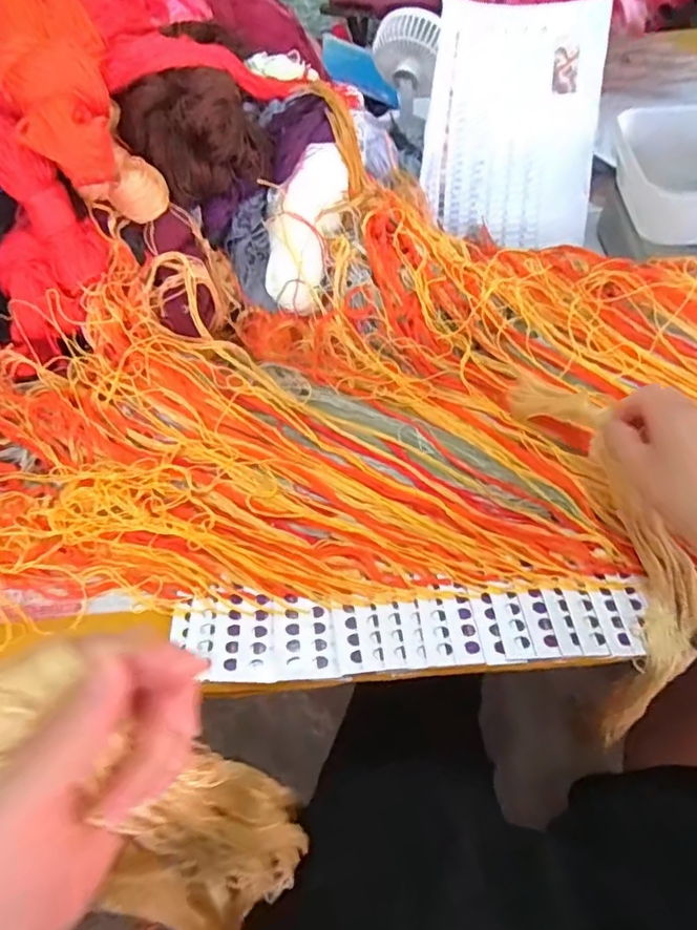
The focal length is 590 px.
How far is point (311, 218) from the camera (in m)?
0.564
